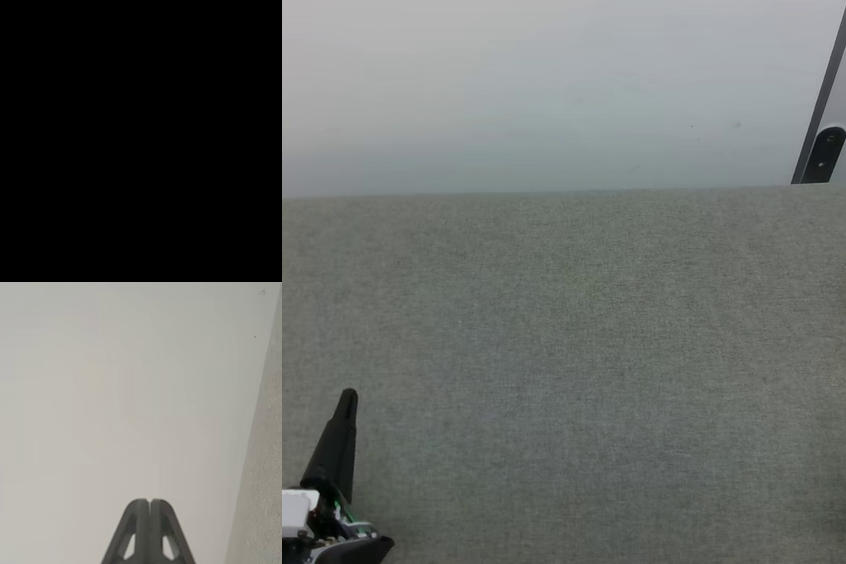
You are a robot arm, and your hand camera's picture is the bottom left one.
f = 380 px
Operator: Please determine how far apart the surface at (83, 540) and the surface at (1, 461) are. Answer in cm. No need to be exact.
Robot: 22 centimeters.
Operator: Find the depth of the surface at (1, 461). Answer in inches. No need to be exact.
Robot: 25 inches.
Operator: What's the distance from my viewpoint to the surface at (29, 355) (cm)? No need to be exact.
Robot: 59 centimeters.
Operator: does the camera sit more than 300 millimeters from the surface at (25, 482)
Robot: Yes.
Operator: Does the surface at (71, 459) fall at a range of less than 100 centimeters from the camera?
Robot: Yes.
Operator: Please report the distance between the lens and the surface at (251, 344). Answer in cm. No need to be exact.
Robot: 60 centimeters.
